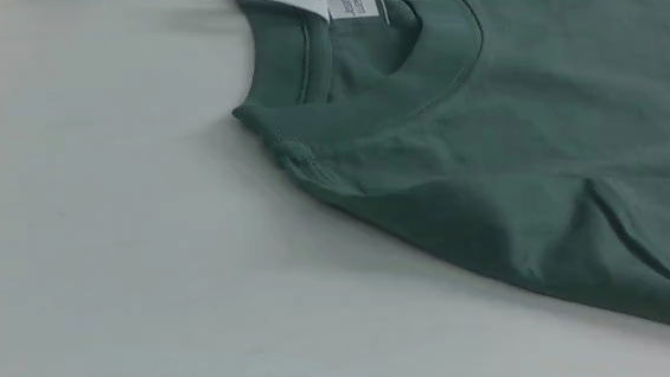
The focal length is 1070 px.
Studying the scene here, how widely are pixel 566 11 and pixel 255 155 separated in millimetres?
167

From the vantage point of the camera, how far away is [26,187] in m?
0.426

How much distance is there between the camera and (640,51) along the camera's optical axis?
50.0cm

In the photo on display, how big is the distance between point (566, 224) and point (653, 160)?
0.181ft

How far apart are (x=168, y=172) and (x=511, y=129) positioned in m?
0.139

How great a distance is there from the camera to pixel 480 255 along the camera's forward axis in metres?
0.388

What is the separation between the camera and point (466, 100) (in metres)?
0.460

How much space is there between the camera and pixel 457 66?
47.6 centimetres

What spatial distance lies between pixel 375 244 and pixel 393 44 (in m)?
0.120

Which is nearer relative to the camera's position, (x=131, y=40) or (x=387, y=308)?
(x=387, y=308)

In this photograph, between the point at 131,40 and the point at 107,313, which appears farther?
the point at 131,40

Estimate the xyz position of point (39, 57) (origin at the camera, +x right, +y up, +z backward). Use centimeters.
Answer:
(-14.1, 6.3, -50.4)

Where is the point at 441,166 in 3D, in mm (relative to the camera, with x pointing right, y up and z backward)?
(41, 8, -428)

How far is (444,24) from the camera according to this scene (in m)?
0.501

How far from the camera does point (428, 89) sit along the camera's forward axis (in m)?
0.464

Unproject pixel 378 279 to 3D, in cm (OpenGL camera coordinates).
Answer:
(1.6, -3.3, -39.2)

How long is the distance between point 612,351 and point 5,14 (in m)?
0.336

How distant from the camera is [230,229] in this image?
1.348 feet

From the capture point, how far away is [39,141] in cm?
45.1
